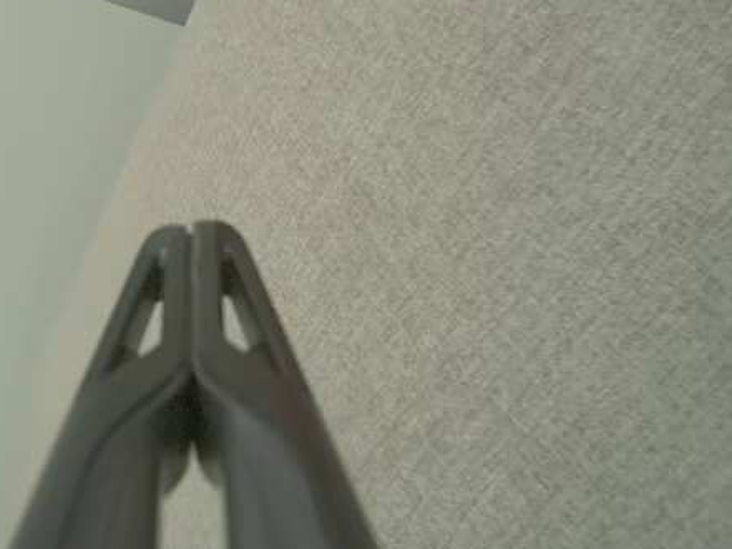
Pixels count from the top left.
* **measured depth of point column 284, row 135:** 271 mm
* **measured depth of point column 2, row 259:** 777 mm
* **measured depth of point column 82, row 14:** 660 mm
* **measured depth of point column 367, row 155:** 233 mm
* **measured depth of point column 576, row 344:** 174 mm
* **measured depth of point column 236, row 98:** 308 mm
* **range to point column 468, row 529:** 188 mm
